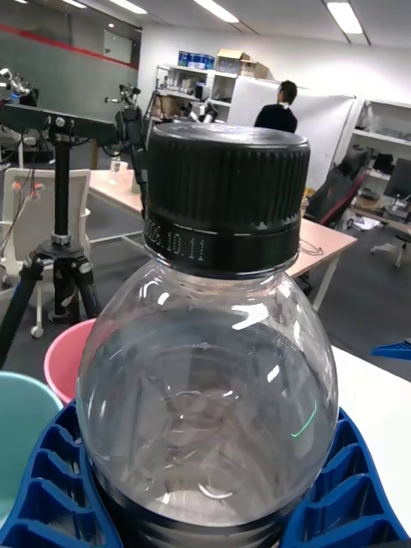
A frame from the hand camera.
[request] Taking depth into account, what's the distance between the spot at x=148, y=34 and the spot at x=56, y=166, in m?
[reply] 8.005
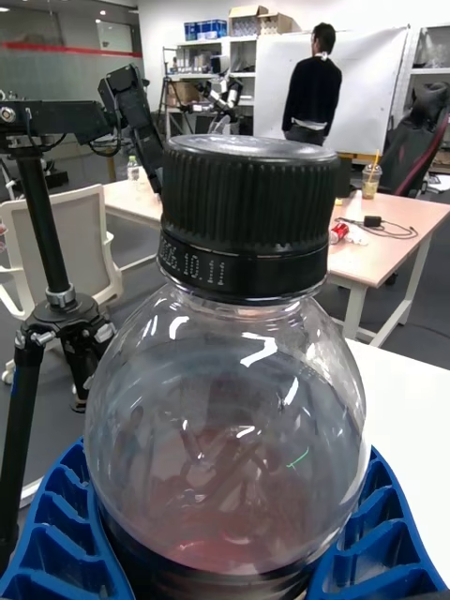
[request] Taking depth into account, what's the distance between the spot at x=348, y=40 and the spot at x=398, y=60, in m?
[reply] 0.735
